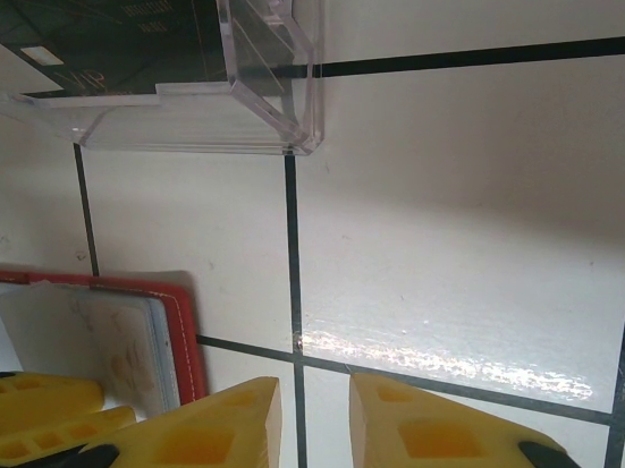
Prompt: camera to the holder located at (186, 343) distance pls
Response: 17.7 cm

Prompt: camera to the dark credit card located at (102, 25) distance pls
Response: 11.8 cm

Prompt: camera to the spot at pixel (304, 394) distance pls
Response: 16.8 cm

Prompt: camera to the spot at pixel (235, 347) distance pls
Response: 17.6 cm

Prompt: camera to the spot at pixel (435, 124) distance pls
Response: 12.8 cm

